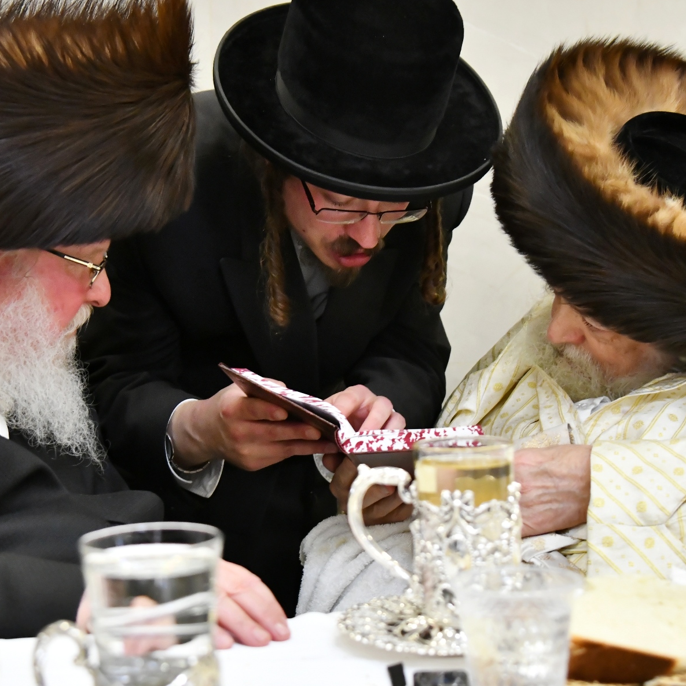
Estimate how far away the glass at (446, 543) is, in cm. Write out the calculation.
Endpoints: (455, 436), (455, 628)
True size ≈ 14.2 cm
Size in pixels = 628 − 436 = 192 px
Focal length ≈ 1850 px
Depth = focal length × true size / size in pixels = 1850 × 14.2 / 192 = 136.8 cm
